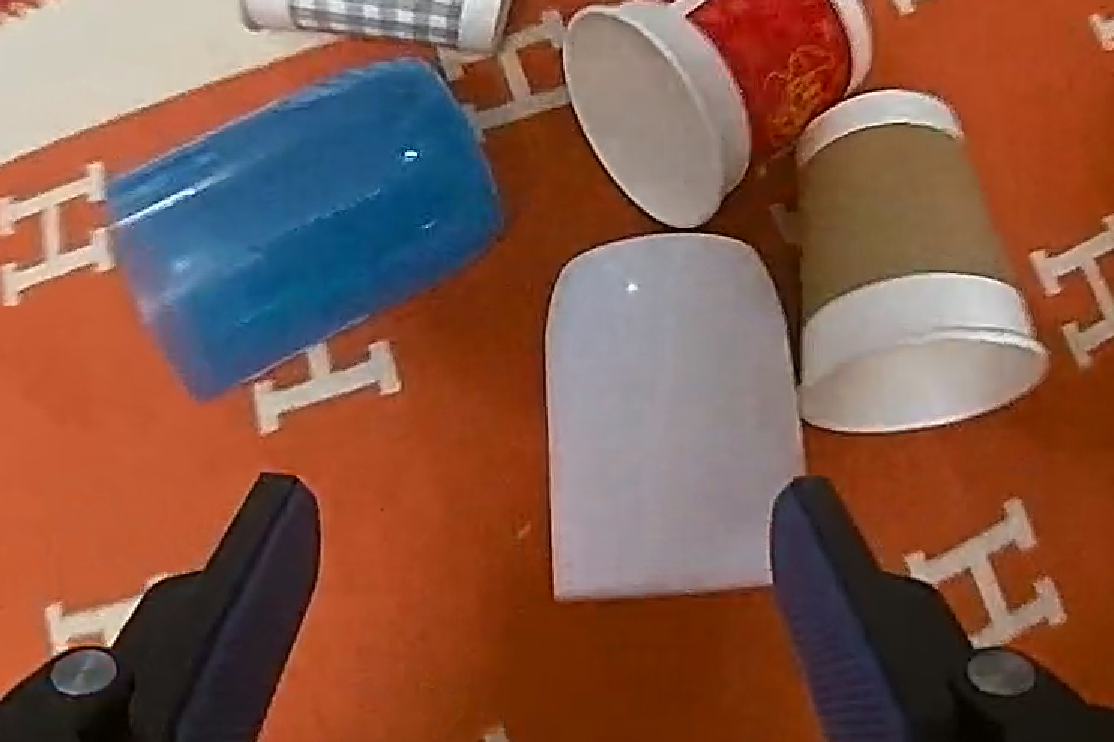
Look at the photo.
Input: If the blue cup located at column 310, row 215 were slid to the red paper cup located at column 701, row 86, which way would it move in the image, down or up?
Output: up
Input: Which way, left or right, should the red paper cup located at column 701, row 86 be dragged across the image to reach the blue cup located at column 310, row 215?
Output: left
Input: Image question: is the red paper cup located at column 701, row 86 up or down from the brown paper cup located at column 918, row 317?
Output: up
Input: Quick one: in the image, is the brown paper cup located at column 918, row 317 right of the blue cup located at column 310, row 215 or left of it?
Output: right
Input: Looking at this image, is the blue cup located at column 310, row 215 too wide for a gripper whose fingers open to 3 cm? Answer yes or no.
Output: yes
